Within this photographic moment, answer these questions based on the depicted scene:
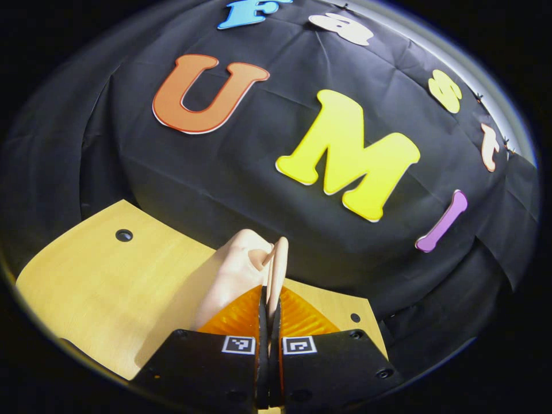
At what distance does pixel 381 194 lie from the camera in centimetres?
45.1

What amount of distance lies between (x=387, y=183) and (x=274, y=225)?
1.136 ft

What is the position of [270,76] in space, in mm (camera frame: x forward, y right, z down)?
(351, -13, -379)

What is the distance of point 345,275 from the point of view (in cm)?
57.4

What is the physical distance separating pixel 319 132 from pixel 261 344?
1.496 feet

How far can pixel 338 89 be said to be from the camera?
0.355 metres

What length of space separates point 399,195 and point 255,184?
1.376 feet

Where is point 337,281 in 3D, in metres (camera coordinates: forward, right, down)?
(0.589, 0.226, 0.308)

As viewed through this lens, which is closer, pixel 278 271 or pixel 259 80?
pixel 278 271

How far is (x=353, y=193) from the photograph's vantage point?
1.488 feet

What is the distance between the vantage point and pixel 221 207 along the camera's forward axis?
19.04 inches

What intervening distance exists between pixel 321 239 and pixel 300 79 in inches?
19.83

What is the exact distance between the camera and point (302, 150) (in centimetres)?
42.2

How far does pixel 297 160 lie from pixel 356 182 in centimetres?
17.0

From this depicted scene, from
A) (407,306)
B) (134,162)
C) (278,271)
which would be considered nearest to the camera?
(278,271)

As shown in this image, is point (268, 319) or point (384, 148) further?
point (384, 148)

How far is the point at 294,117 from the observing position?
39.4 centimetres

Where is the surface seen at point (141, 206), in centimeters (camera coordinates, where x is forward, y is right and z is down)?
(49.2, -45.0, -0.5)

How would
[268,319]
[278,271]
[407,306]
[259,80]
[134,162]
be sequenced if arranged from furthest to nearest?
[407,306] → [134,162] → [259,80] → [278,271] → [268,319]

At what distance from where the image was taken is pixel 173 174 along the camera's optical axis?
0.448 meters

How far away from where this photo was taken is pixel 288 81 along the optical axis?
35.7 cm

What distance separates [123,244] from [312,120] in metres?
0.622
